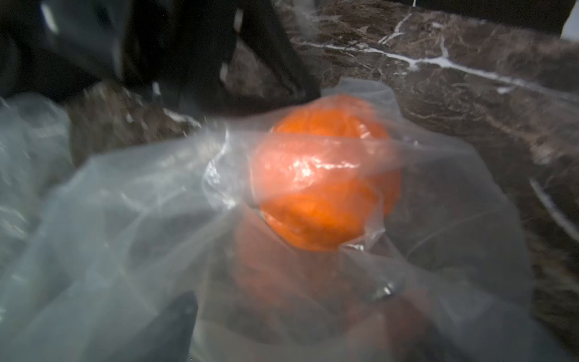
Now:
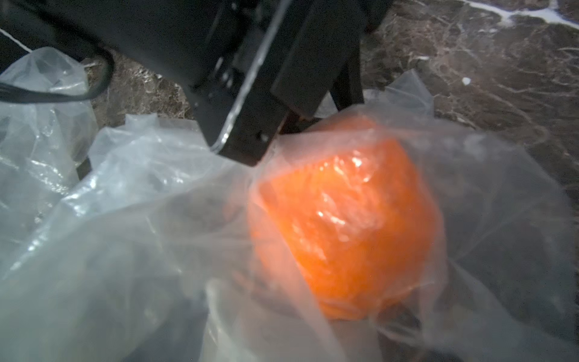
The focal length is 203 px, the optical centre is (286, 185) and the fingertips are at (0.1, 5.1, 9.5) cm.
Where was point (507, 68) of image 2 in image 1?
[416, 100]
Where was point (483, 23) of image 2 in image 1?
[397, 68]
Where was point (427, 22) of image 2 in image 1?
[355, 68]
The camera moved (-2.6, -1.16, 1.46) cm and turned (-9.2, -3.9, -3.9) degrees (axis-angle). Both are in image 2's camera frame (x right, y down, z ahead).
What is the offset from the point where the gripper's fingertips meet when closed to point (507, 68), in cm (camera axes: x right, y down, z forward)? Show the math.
Same point in image 1: (416, 100)
Lens distortion: small
With the camera's turn undone = (416, 100) rotated by (9.2, 3.9, 3.9) degrees = (456, 64)
Disparity in x = 456 - 507 = -51 px
Pixels from centre = 456 - 286 = 170 px
Depth = (focal length · move right - pixels from centre · move ahead) / disparity = (203 · (-2.6) - 170 · 1.46) / (-51) = (-527.8 - 248.2) / (-51) = -776 / (-51) = 15.2 cm
Right of the camera ≈ 16.6 cm
Down from the camera ≈ -8.2 cm
From the fingertips = (right, down, depth) - fingertips = (16.6, -8.2, 15.2) - (0.1, 5.1, 9.5) = (16.5, -13.3, 5.7) cm
Between the fingers? no
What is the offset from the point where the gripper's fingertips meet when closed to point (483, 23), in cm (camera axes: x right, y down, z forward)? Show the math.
Same point in image 1: (397, 68)
Lens distortion: small, but non-square pixels can throw off triangulation
Estimated depth ≈ 16.6 cm
Right of the camera ≈ 16.2 cm
Down from the camera ≈ -12.4 cm
From the fingertips = (right, down, depth) - fingertips = (16.2, -12.4, 16.6) - (0.1, 5.1, 9.5) = (16.1, -17.5, 7.1) cm
Between the fingers? no
